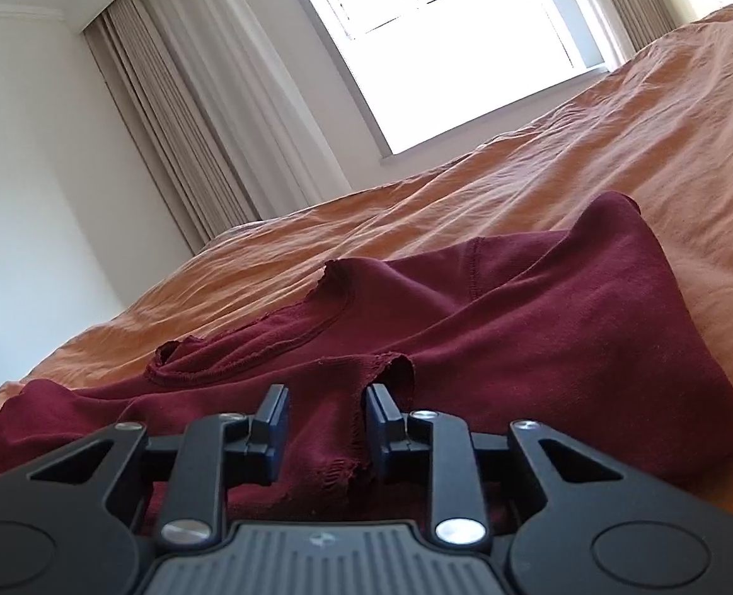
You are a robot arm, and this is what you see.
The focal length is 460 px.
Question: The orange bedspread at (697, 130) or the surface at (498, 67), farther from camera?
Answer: surface at (498, 67)

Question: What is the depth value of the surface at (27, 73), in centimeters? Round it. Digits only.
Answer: 186

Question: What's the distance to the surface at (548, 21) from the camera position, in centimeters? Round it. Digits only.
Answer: 234

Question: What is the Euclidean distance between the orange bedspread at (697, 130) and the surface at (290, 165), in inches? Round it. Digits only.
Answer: 97

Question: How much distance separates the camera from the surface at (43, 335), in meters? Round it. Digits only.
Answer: 1.66

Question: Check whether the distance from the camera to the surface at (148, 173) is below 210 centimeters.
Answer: no

